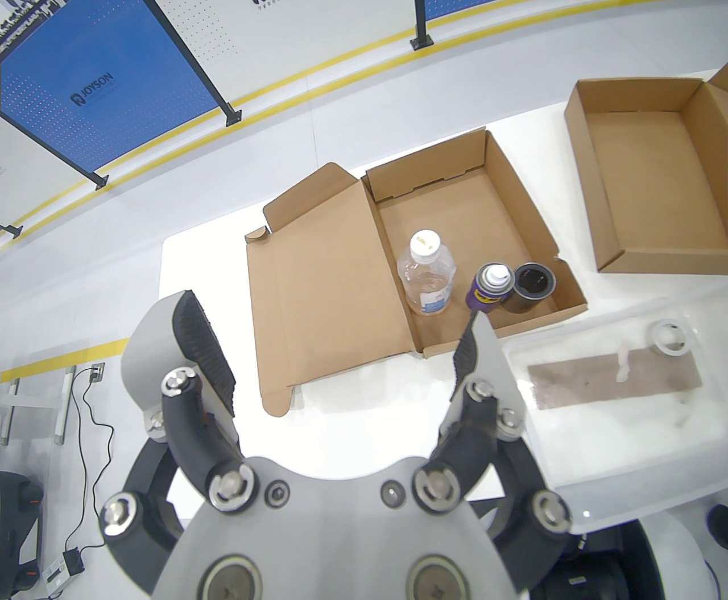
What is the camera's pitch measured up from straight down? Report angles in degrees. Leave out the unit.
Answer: 21
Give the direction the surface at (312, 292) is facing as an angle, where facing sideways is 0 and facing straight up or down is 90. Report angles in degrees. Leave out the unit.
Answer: 77
